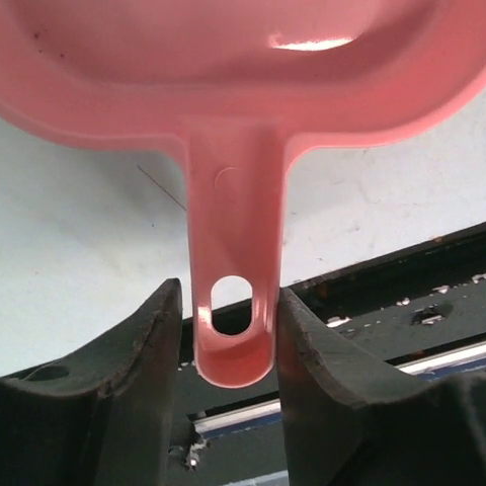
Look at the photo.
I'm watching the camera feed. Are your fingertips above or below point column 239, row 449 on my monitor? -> above
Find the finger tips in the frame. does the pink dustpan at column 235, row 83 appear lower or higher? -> higher
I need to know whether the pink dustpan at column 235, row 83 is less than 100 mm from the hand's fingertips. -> yes
